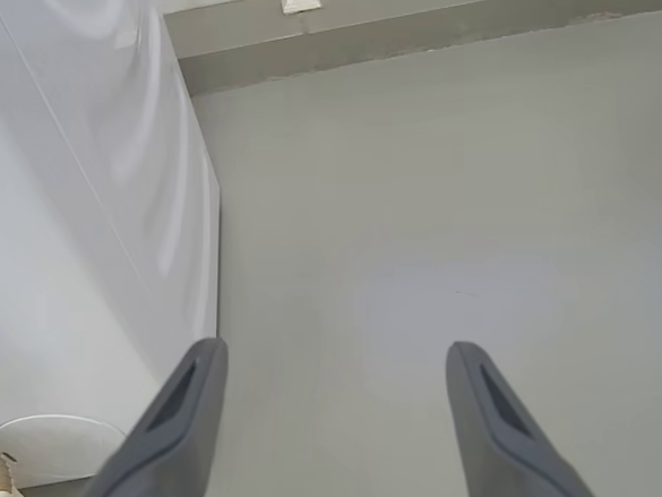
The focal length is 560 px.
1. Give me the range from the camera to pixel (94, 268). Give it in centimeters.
Estimated at 32.5 cm.
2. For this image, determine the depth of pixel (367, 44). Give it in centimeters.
Its depth is about 106.3 cm.
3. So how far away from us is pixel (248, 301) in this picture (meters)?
Estimated at 0.643 m.
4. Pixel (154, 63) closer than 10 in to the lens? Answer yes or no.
No
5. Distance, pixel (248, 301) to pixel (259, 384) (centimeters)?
Roughly 11.9 cm.
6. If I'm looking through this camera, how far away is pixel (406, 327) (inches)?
Pixel (406, 327) sits about 22.8 in away.
